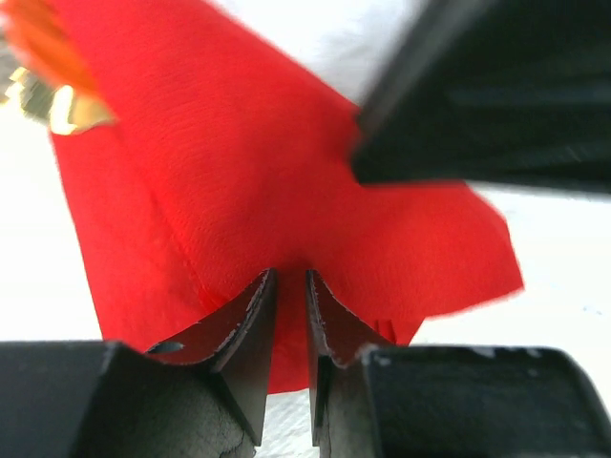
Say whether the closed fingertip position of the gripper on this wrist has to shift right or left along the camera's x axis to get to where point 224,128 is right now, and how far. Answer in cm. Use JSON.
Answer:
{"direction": "left", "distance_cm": 2.4}

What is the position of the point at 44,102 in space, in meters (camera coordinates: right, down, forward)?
(-0.089, -0.045, 0.127)

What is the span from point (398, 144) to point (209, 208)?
3.02 inches

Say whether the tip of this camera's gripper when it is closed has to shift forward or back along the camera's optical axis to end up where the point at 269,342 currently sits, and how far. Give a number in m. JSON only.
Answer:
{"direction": "back", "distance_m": 0.025}

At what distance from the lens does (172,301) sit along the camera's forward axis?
146 mm

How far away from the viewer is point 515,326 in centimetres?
17.7

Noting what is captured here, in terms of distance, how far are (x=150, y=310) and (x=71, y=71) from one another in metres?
0.090

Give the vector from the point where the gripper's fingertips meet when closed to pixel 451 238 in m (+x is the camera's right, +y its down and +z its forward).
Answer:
(0.065, -0.015, 0.004)

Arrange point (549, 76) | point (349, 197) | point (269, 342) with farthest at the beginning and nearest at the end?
point (349, 197), point (269, 342), point (549, 76)

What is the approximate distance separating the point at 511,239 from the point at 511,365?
15.4cm

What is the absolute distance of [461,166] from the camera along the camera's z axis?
91 millimetres

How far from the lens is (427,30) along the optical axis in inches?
3.49

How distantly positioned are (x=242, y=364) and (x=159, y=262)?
0.082m

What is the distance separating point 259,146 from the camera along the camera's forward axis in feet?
0.453

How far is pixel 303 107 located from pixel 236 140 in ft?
0.090

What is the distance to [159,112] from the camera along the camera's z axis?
0.435ft

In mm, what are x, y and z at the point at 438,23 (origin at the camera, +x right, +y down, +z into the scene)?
(30, -47, 83)

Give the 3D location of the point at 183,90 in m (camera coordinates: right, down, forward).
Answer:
(-0.043, -0.051, 0.133)

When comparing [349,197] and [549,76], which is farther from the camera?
[349,197]

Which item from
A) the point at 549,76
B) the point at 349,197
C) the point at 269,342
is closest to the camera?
the point at 549,76

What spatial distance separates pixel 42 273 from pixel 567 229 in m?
0.222

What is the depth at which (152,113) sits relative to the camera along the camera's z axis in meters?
0.133

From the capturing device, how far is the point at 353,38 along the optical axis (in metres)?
0.141

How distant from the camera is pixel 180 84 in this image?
0.132 m

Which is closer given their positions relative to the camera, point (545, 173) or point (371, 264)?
point (545, 173)

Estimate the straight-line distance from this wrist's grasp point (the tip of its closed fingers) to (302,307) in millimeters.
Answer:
14
